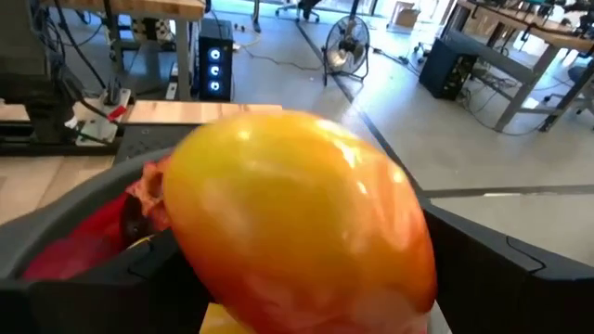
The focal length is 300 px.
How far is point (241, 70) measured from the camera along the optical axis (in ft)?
9.193

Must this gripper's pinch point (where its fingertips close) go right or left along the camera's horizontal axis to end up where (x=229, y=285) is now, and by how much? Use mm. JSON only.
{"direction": "left", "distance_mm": 25}

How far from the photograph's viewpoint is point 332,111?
8.226ft

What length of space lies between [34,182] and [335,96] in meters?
2.499

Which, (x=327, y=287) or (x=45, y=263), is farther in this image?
(x=45, y=263)

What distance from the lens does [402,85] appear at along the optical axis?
10.505 ft

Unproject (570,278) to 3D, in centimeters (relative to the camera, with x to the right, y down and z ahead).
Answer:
(4.8, 2.0, 5.2)

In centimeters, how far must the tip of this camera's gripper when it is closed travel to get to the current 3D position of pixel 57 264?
11.8

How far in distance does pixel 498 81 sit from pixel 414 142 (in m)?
1.327

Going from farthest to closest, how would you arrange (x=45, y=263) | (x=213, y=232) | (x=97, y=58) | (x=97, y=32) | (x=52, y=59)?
(x=97, y=32) → (x=97, y=58) → (x=52, y=59) → (x=45, y=263) → (x=213, y=232)

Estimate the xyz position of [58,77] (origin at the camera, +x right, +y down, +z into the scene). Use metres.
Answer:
(-0.326, -0.120, 0.410)

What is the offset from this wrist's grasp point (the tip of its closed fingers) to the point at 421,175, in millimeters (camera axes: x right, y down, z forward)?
(845, 56, 1923)

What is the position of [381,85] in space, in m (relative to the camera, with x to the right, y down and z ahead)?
(0.896, -0.815, 3.109)

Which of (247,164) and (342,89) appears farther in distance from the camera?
(342,89)

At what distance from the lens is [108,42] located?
2623 mm

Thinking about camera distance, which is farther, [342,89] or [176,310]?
[342,89]

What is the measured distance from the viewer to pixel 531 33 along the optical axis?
2387 millimetres

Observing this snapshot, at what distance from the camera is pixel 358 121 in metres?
2.455

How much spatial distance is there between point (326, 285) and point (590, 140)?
404.7cm

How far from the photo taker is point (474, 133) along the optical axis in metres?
2.642

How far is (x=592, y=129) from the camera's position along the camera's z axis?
10.293ft

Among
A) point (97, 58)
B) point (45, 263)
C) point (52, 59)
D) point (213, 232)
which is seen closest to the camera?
point (213, 232)

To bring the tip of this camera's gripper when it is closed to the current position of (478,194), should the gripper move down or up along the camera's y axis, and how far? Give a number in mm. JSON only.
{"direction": "down", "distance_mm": 177}

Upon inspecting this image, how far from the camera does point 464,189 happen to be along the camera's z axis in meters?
1.990

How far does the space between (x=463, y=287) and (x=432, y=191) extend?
2026mm

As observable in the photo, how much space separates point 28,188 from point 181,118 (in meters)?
0.274
